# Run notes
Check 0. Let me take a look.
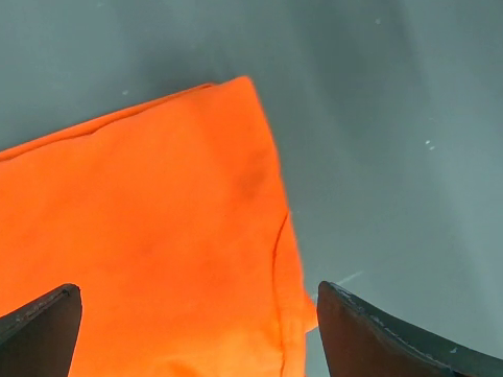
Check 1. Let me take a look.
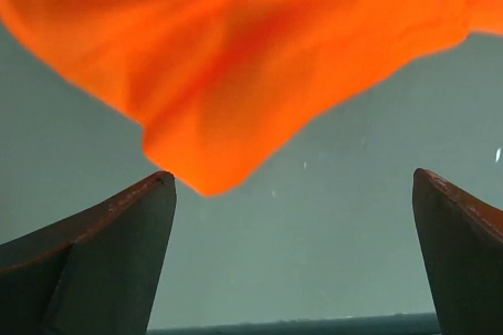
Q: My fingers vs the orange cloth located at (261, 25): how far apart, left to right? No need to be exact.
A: 14 mm to the left
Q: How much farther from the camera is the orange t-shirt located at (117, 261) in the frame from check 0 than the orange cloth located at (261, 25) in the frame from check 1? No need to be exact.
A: 36 mm
